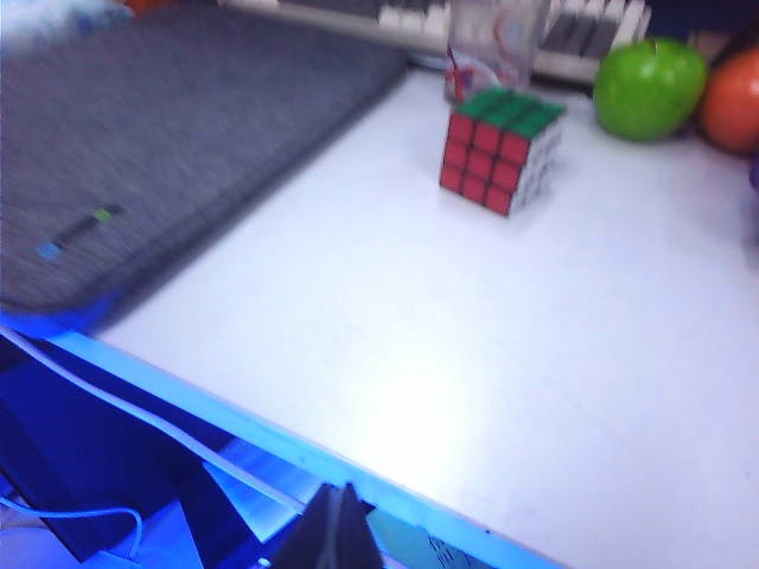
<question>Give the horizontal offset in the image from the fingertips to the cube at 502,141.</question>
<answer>7 centimeters right or so.</answer>
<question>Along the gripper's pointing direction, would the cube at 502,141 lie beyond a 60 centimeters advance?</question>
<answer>no</answer>
